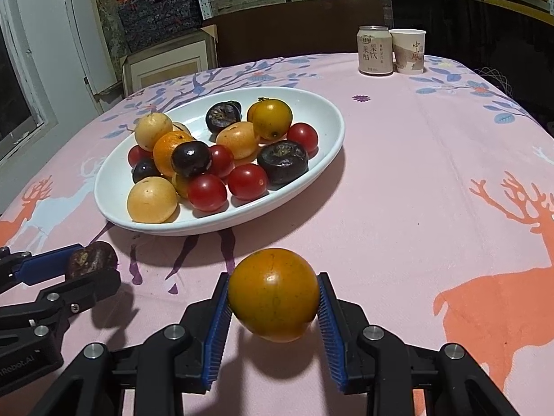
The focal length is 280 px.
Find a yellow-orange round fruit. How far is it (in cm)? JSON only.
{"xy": [273, 293], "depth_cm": 9.5}
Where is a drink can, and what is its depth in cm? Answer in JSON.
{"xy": [374, 50], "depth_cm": 40.5}
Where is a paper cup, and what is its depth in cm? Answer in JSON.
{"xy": [408, 50], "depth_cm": 39.5}
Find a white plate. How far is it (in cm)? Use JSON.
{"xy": [317, 115], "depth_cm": 28.4}
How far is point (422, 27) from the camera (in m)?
0.883
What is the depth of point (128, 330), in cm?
15.4
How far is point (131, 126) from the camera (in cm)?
43.7
